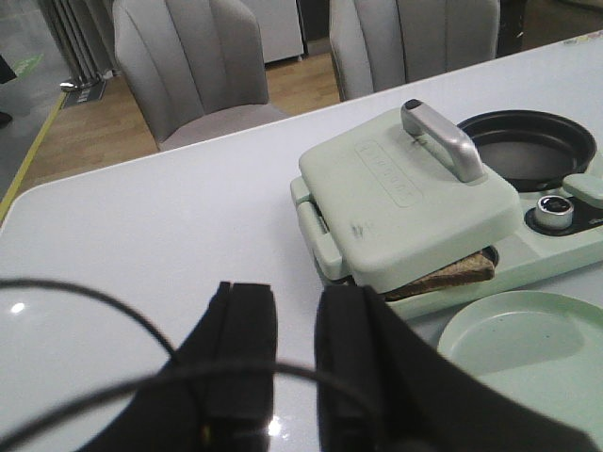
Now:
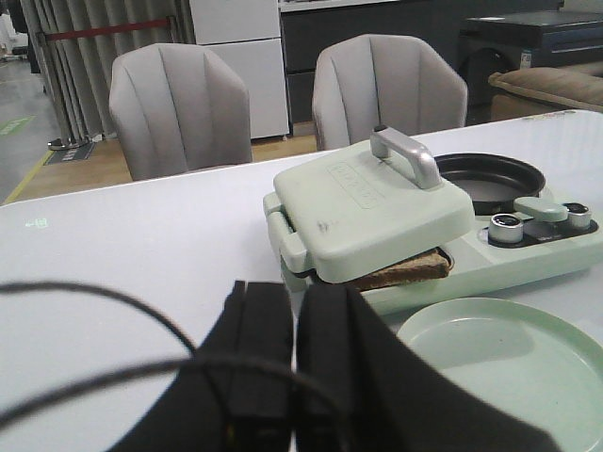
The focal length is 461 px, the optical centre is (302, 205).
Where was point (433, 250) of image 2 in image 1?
[478, 252]
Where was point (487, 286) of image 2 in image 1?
[534, 278]
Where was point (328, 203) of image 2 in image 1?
[360, 198]
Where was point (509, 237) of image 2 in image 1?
[557, 224]
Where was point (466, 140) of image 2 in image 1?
[503, 78]
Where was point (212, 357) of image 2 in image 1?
on the gripper
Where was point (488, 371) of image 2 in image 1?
[536, 374]
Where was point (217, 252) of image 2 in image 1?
[247, 237]
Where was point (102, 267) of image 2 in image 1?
[136, 261]
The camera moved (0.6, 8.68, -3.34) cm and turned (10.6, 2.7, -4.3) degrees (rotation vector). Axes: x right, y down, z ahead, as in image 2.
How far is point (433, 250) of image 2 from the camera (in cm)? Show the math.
Match in image 1: (478, 252)
Lens distortion: small
With the camera's turn undone = (478, 252) rotated by (-10.6, -2.7, 4.3) degrees = (453, 352)
Shift in y = 352 - 250 = 102 px
Pixels from centre = 352 - 205 = 147 px
Depth = (focal length · move down - pixels from centre · move ahead) / shift = (461 · 8.68 - 147 · (-3.34)) / 102 = (4001.48 - (-490.98)) / 102 = 4492.46 / 102 = 44.0 cm
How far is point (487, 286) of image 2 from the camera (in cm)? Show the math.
Match in image 1: (534, 278)
Lens distortion: small
With the camera's turn undone = (534, 278) rotated by (-10.6, -2.7, 4.3) degrees = (509, 384)
Shift in y = 384 - 286 = 98 px
Pixels from centre = 384 - 205 = 179 px
Depth = (focal length · move down - pixels from centre · move ahead) / shift = (461 · 8.68 - 179 · (-3.34)) / 98 = (4001.48 - (-597.86)) / 98 = 4599.34 / 98 = 46.9 cm
